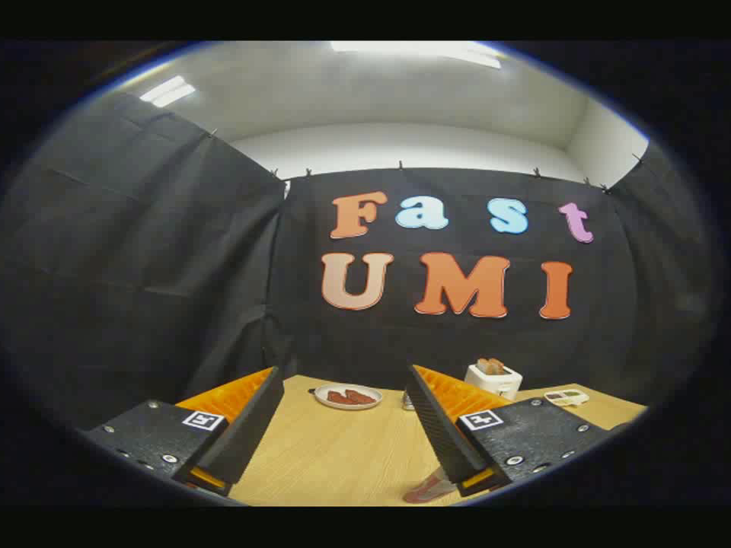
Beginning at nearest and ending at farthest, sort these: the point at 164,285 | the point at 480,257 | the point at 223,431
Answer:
the point at 223,431
the point at 164,285
the point at 480,257

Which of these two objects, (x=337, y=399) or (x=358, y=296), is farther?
(x=358, y=296)

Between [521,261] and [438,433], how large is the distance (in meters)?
0.951

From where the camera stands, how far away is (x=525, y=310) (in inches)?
30.97

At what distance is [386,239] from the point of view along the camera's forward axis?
1.003 metres

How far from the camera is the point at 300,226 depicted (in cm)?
111.1

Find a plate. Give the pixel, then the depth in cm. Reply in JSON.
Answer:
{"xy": [348, 396], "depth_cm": 72.0}

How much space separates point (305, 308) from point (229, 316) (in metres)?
0.332

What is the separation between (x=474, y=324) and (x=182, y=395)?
1116mm

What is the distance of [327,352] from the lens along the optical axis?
0.994 meters

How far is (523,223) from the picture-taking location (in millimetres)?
850

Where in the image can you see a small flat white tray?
[566, 396]

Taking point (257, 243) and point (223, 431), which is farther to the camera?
point (257, 243)

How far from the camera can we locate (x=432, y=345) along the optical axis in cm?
87.3

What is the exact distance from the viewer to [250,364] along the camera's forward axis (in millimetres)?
927

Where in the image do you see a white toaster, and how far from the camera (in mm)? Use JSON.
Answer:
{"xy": [494, 382], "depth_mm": 568}

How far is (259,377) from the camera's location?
0.117m

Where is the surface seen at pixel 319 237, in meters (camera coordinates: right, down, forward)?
(-0.205, -0.188, 1.100)

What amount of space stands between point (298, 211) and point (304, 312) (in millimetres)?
545

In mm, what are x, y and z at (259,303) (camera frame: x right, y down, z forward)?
(-461, 145, 1012)
